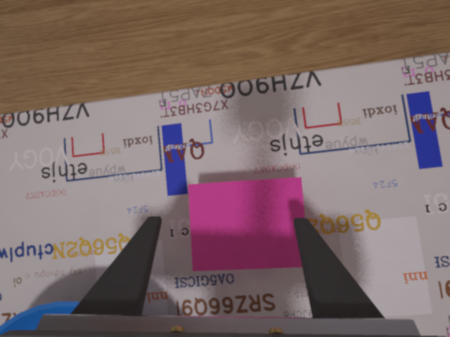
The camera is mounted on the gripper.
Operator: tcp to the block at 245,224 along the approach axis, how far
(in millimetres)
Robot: 18 mm
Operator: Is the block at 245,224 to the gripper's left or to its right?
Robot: right
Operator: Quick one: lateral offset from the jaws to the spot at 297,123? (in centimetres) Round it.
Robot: right by 5 cm
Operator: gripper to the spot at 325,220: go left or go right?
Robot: right
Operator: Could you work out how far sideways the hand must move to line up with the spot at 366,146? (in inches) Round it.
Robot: right by 4 in
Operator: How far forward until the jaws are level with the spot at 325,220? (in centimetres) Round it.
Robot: 4 cm
